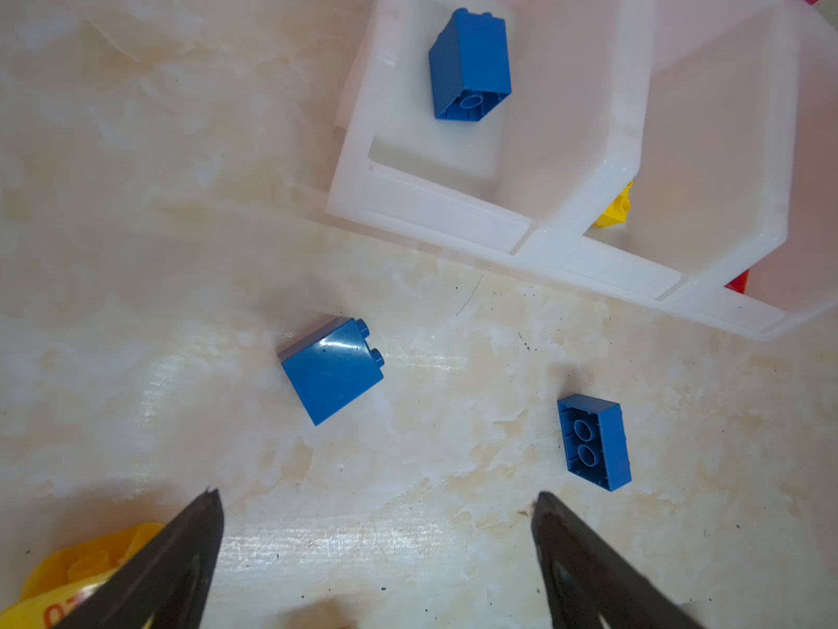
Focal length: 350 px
**How far in front of the end effector tip, along its axis, is the blue brick at (469, 53)?**
~16.1 centimeters

**The distance from the gripper fingertips to the blue lego at (588, 415) is what?**
~19.4 centimeters

**lateral/vertical alignment correction for the blue brick at (469, 53)**
5.2 centimeters to the right and 11.7 centimeters up

